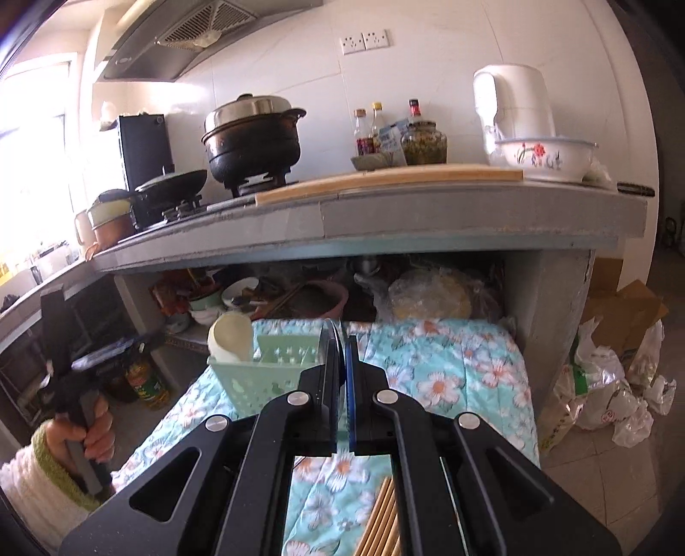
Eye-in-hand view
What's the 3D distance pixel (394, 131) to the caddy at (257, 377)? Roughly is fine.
74 centimeters
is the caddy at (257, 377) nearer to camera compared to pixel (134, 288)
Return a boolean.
True
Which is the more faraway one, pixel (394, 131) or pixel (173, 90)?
Pixel (173, 90)
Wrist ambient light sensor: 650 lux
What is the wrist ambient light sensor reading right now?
The wrist ambient light sensor reads 650 lux.
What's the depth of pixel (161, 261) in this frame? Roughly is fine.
58 centimeters
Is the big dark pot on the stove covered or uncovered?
The pot is covered with a lid.
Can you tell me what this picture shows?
A kitchen with pots on a stove, bottles and a jar on a counter, and a cloth-covered low table holding a light green basket and some wooden sticks, with a black gripper in front.
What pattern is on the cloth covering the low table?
Flowers on a blue background
